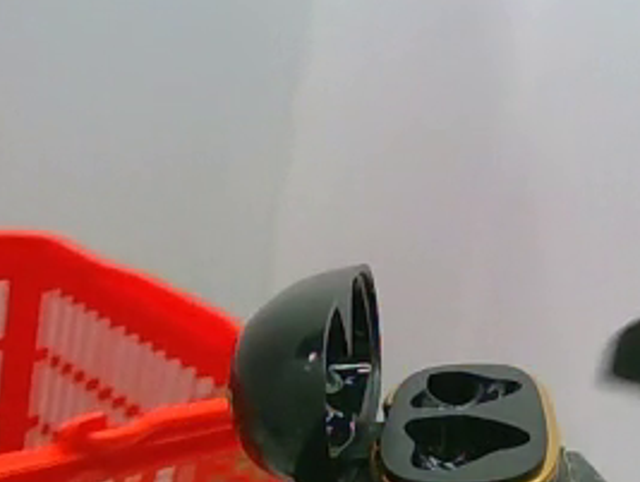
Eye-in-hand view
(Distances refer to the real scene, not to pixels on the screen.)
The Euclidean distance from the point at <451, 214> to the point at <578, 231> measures 5 inches.
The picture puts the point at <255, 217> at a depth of 38 inches.
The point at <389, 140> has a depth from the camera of 35 inches.
